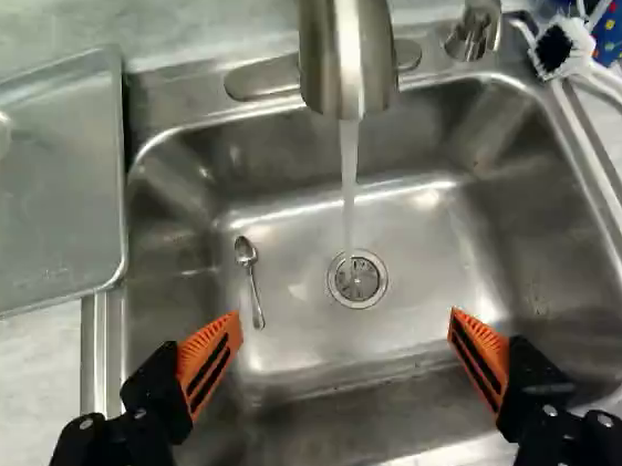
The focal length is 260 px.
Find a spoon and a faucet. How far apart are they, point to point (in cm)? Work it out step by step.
Spoon: pixel (245, 251), depth ≈ 49.0 cm
Faucet: pixel (348, 52), depth ≈ 12.0 cm
Difference in the image plane ≈ 20.3 cm
Depth difference = 49.0 − 12.0 = 37.0 cm
Total distance = √(difference in the image plane² + depth difference²) = √(20.3² + 37.0²) = 42.2 cm
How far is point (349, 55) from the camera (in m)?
0.121
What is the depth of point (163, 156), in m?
0.341
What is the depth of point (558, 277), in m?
0.363
